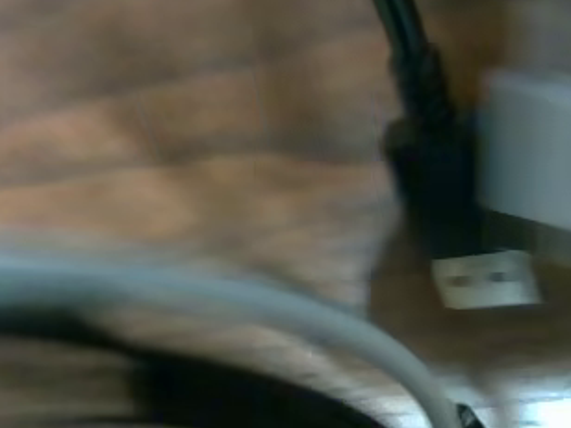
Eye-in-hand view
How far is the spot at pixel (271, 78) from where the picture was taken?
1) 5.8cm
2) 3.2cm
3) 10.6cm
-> 3) 10.6cm
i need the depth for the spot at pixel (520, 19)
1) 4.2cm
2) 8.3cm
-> 2) 8.3cm
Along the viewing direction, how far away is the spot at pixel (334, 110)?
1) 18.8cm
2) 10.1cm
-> 2) 10.1cm
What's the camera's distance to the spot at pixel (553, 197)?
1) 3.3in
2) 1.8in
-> 1) 3.3in
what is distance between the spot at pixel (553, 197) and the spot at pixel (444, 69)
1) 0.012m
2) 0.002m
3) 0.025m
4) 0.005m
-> 3) 0.025m
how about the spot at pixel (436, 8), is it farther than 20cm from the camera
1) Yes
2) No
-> 2) No
